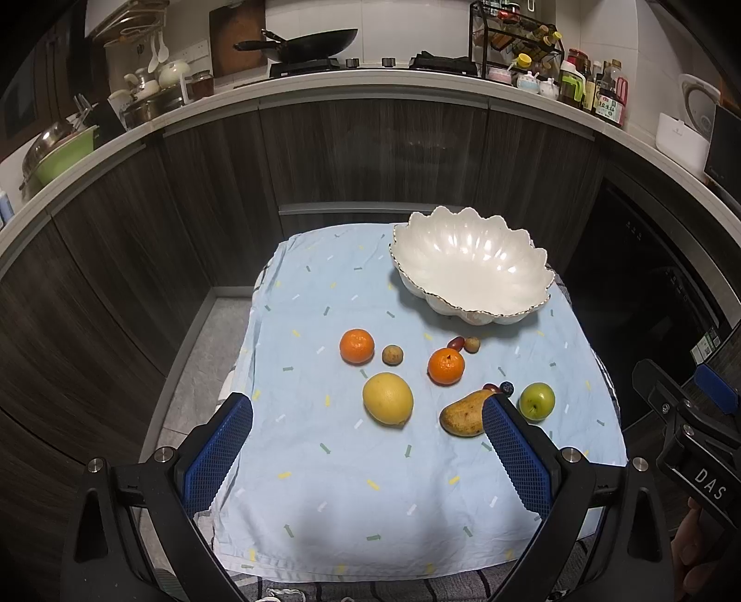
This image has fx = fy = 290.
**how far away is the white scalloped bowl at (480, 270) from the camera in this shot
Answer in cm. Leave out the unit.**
49.6

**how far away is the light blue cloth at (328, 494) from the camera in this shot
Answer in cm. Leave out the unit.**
26.1

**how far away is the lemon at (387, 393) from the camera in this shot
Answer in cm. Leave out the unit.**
29.5

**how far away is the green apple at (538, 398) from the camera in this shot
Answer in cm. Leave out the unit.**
28.7

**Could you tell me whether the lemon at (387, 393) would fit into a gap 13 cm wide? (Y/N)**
Y

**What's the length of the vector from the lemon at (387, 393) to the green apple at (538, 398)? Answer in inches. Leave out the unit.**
7.3

